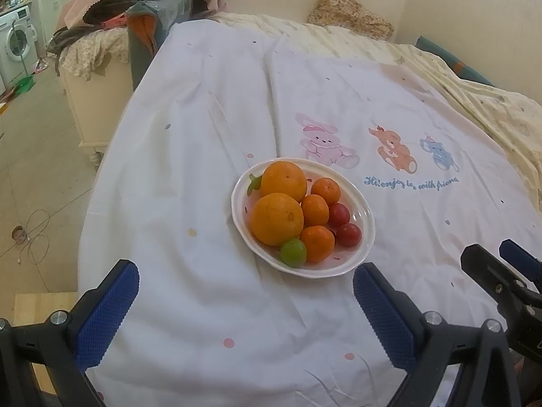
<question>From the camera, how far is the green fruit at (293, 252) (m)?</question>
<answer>The camera is 0.263 meters from the green fruit at (293, 252).</answer>
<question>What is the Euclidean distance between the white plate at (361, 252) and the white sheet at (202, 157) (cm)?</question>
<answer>About 25.4 centimeters, straight-line.</answer>
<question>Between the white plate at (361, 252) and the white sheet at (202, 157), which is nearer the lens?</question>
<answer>The white plate is closer to the camera.</answer>
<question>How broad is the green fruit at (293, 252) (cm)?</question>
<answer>Approximately 3.1 centimeters.</answer>
